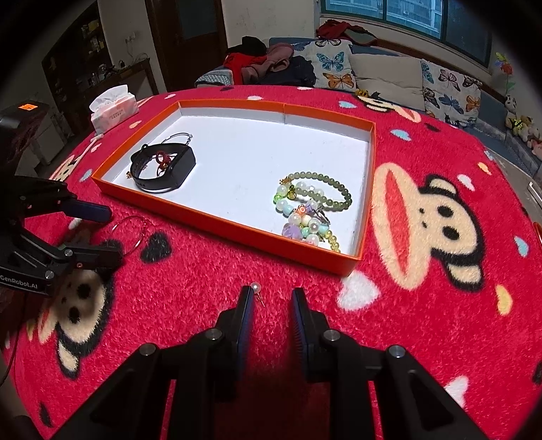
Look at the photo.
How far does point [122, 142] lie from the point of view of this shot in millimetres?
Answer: About 314 millimeters
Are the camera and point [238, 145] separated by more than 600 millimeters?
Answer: No
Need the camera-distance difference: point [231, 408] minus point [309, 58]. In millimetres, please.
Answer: About -1163 millimeters
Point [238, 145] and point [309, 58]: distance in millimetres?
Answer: About 1527 millimeters
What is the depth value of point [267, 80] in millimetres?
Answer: About 1217 millimeters
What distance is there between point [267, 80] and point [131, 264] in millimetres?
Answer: About 1431 millimeters
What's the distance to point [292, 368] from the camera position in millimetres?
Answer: About 108 millimeters
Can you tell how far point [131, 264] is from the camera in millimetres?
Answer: About 157 millimeters
